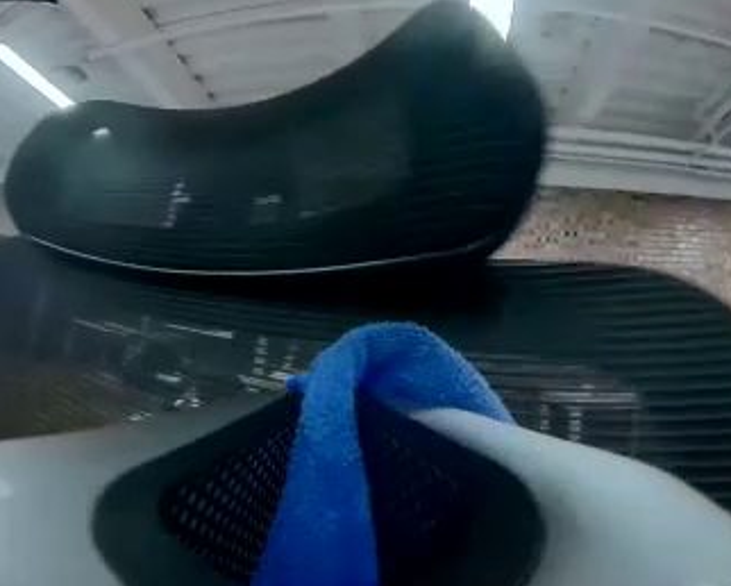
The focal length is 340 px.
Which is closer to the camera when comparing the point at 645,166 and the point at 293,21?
the point at 293,21

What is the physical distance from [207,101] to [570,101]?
123.67 inches

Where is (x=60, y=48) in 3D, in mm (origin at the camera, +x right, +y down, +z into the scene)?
(-2603, -1966, 1752)

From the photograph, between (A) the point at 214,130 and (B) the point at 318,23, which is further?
(B) the point at 318,23

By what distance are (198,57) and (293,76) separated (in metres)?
0.83

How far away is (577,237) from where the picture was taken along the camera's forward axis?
252.7cm

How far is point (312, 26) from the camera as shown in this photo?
1.86 m

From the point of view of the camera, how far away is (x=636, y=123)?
2330 mm

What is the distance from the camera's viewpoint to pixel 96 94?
7.912 ft

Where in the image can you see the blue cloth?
(330, 537)

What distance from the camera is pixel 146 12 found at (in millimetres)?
1629

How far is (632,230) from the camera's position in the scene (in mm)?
2460

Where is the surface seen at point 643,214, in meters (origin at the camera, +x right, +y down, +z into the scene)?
(2.371, -0.550, 2.464)

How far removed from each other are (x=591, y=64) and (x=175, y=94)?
3183 mm

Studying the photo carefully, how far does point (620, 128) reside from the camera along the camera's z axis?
2422mm

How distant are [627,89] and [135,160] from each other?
3.17 meters

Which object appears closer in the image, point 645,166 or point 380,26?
point 380,26

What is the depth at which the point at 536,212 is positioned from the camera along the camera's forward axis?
102.82 inches
